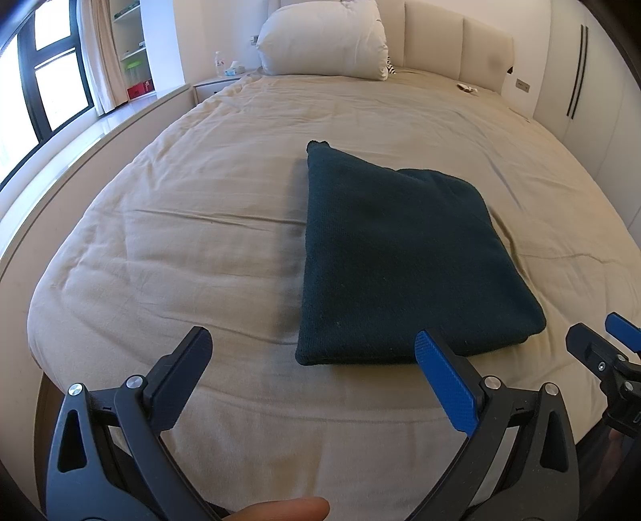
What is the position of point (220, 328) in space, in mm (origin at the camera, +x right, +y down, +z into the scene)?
(-78, 57, 194)

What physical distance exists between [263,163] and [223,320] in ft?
0.872

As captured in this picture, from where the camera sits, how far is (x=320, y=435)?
0.142 meters

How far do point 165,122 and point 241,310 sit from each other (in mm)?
1760

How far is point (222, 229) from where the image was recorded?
27.4 cm

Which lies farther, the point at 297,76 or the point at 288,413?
the point at 297,76

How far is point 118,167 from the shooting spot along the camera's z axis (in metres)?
1.039

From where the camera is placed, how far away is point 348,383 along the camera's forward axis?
0.552ft

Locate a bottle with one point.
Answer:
[218, 64]

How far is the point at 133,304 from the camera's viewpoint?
20.3 cm

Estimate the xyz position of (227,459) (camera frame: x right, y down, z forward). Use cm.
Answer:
(-6.0, 13.8, 12.6)

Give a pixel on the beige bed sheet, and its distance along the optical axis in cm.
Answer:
(180, 224), 28.0 cm

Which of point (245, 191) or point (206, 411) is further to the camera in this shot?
point (245, 191)

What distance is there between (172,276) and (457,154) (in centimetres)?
55.3

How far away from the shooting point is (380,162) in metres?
0.377

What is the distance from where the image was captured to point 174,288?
8.61 inches

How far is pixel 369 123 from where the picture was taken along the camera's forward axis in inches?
20.11

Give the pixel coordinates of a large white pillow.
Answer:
(324, 38)

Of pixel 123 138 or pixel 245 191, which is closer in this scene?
pixel 245 191

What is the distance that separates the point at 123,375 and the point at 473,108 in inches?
51.30

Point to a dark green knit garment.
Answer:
[405, 261]
